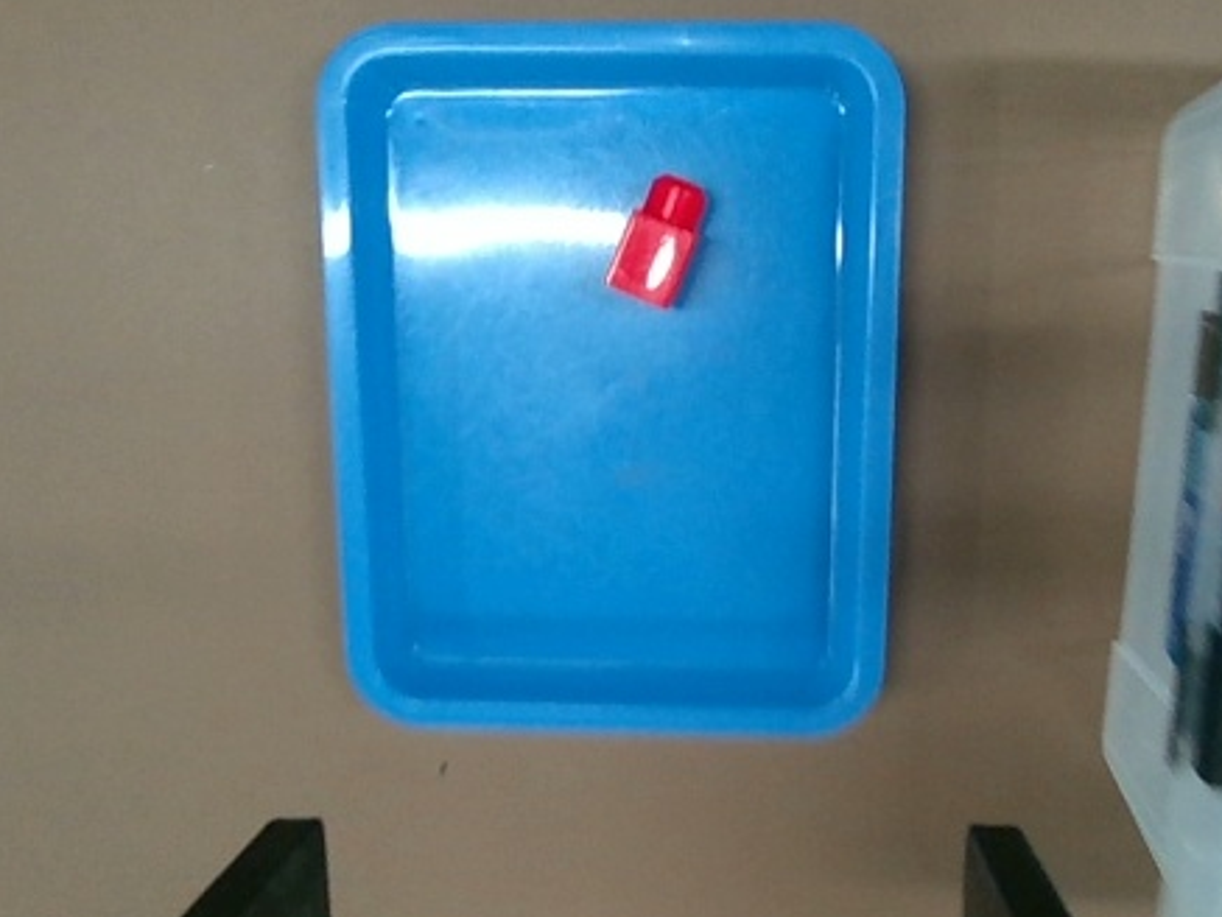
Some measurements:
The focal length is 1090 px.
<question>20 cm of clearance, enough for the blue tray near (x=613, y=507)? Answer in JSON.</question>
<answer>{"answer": false}</answer>
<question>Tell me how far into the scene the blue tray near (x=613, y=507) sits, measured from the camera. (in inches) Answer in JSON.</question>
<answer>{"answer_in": 21.4}</answer>
